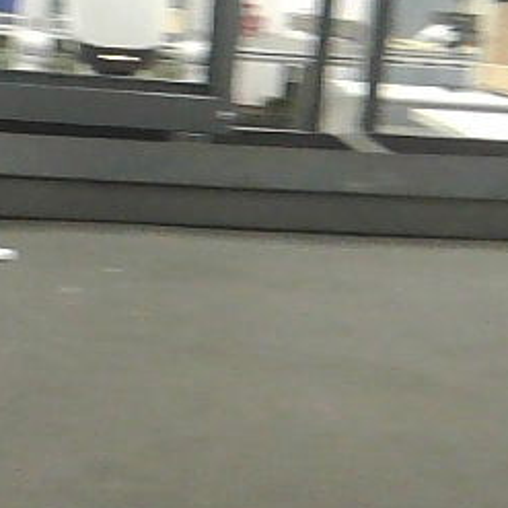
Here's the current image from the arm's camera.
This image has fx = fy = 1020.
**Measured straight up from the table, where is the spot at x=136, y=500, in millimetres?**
It's 0 millimetres up.

